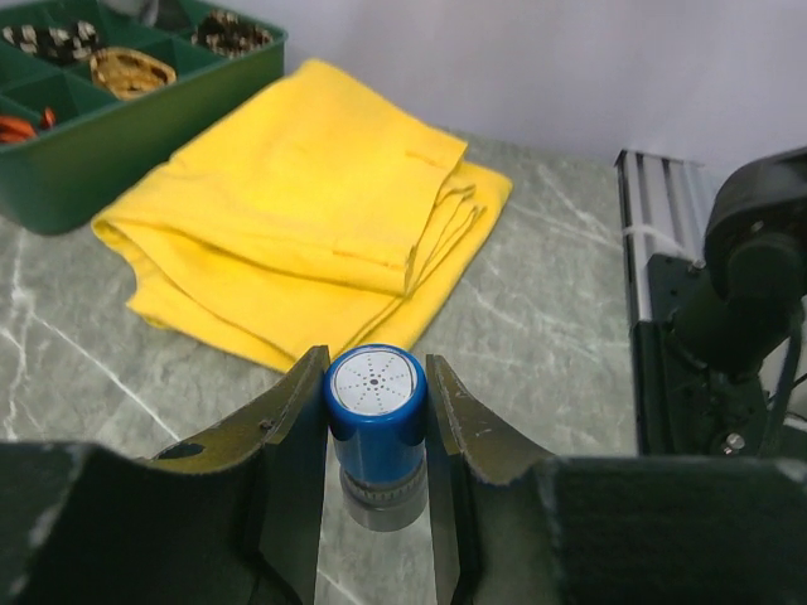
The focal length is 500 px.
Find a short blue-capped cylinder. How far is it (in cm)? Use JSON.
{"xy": [373, 381], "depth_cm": 11.8}
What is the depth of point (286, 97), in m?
0.46
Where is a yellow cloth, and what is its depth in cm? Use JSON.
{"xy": [320, 219], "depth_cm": 38.8}
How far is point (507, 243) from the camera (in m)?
0.44
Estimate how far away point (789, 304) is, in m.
0.28
